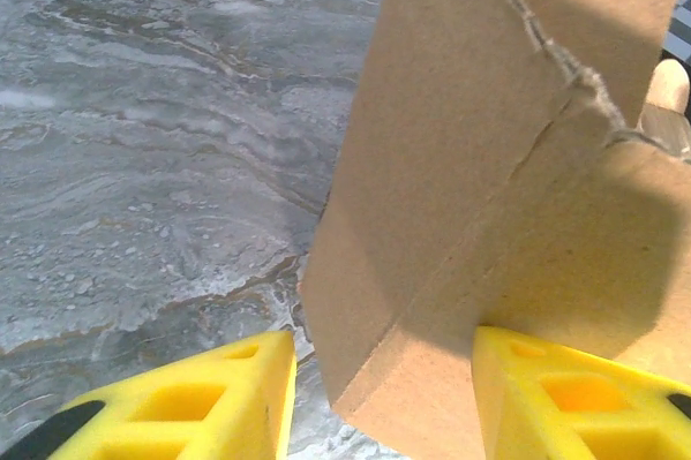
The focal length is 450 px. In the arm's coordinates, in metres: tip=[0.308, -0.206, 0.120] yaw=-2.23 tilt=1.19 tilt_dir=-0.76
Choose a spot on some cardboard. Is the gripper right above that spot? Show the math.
Cardboard: at (501, 200)
Where the gripper would land: (354, 392)
Error right in the picture ~ 0.010 m
Error up in the picture ~ 0.012 m
Picture right, in the arm's axes = (cos(yaw), sin(yaw)) = (cos(-2.23), sin(-2.23)) = (-0.612, -0.790)
Picture up, in the arm's axes = (-sin(yaw), cos(yaw)) = (0.790, -0.612)
Move = error right * picture right + error up * picture up = 0.010 * (-0.612, -0.790) + 0.012 * (0.790, -0.612) = (0.003, -0.015) m
Goal = tip + move = (0.308, -0.206) + (0.003, -0.015) = (0.311, -0.221) m
Length of the move = sqrt(0.003**2 + (-0.015)**2) = 0.015 m
Lined up (within 0.02 m)? 0.015 < 0.02, so yes
